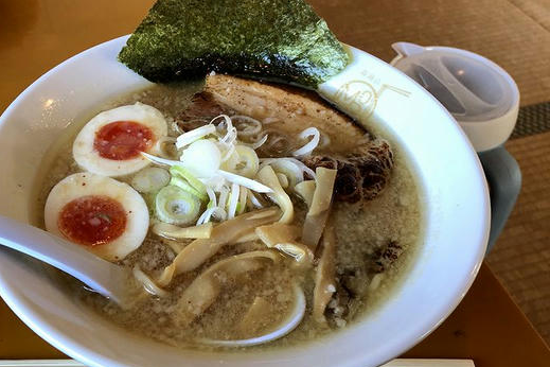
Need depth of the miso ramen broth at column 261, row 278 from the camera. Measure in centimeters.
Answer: 33.8
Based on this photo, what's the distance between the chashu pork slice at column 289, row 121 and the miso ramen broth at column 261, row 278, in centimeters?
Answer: 10.0
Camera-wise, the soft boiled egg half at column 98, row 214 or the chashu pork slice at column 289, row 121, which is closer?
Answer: soft boiled egg half
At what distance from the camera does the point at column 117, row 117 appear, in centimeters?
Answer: 39.2
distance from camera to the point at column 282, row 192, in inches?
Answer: 14.1
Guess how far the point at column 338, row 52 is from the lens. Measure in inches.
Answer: 15.7
